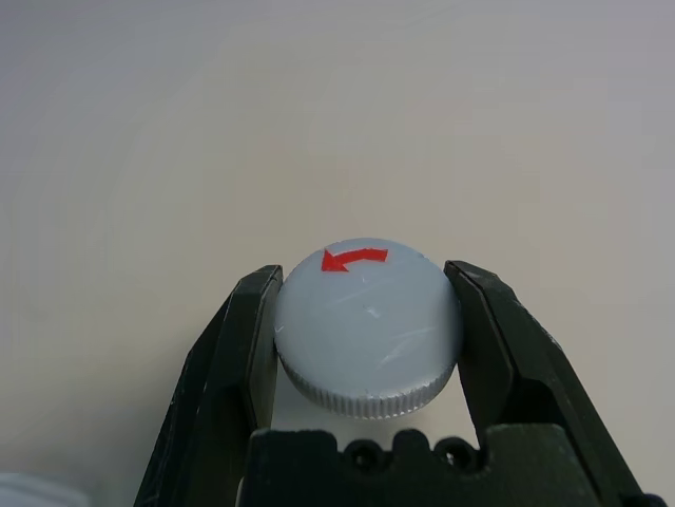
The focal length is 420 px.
- How much is the distance from the spot at pixel (307, 488) to the round grey cap at pixel (369, 333) in millimetres?
- 48 millimetres
- How much is the distance from the spot at pixel (437, 97) to the spot at pixel (548, 400) in millimetres?
- 222 millimetres
- How much is the distance from the spot at pixel (23, 469) to the spot at pixel (136, 457) in millimetres?
- 41 millimetres
- How much is the distance from the spot at pixel (116, 452) to the spot at pixel (426, 330) in millimetres?
- 116 millimetres
